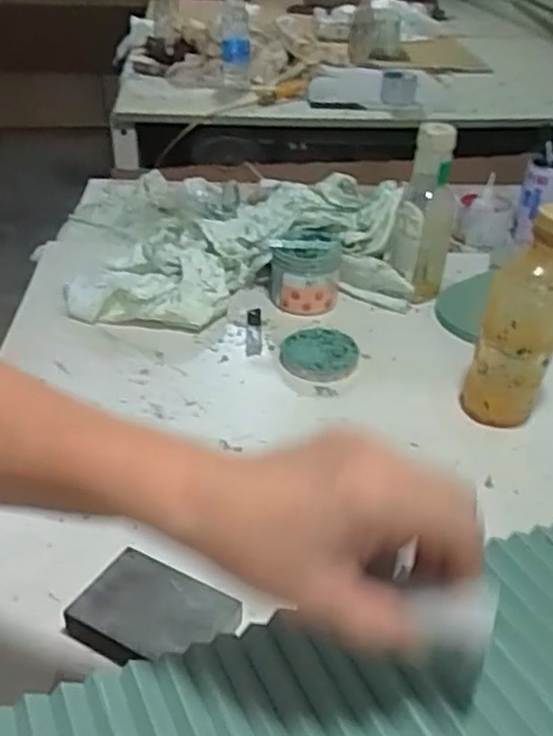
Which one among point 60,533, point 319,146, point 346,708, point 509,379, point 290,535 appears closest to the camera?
point 290,535

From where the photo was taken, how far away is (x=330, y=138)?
159.9 cm

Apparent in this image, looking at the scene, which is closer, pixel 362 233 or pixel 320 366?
pixel 320 366

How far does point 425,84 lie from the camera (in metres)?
1.75

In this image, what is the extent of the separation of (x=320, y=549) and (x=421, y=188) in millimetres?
653

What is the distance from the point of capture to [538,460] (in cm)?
65.4

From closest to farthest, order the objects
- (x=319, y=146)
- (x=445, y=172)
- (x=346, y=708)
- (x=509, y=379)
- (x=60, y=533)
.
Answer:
(x=346, y=708) < (x=60, y=533) < (x=509, y=379) < (x=445, y=172) < (x=319, y=146)

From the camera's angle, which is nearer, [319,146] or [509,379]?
[509,379]

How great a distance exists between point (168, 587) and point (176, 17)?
1.69m

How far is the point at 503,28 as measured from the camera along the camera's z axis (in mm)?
2434

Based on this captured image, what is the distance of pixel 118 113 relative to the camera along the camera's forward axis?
5.159 ft

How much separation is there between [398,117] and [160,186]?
73.7cm

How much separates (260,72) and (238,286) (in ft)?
3.55

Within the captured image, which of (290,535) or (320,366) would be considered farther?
(320,366)

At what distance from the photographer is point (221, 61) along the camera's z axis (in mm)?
1688

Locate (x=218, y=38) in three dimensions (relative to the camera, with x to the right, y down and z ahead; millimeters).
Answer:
(-135, -768, 1696)

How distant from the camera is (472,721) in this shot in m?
0.30

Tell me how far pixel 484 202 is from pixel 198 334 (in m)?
0.52

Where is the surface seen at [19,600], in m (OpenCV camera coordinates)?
(-0.186, 0.169, 0.495)

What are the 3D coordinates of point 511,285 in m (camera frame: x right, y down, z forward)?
(0.211, -0.073, 0.627)

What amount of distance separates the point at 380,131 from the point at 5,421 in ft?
4.66

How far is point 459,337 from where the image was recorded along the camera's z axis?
834 mm

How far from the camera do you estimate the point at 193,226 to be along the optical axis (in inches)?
35.92
